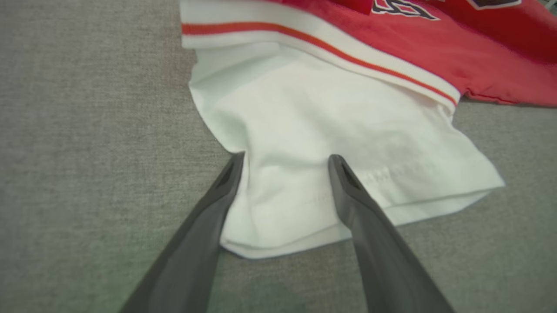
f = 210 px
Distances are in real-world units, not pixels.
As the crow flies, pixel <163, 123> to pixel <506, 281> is 0.189 m.
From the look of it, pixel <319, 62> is 0.123 m from the camera.
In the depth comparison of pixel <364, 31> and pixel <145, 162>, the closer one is pixel <145, 162>.
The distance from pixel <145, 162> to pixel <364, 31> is 0.144 m.
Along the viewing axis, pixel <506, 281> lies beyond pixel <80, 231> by 0.029 m.
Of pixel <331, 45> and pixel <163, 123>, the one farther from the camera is pixel <331, 45>.
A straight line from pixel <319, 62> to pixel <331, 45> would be 0.012 m long.
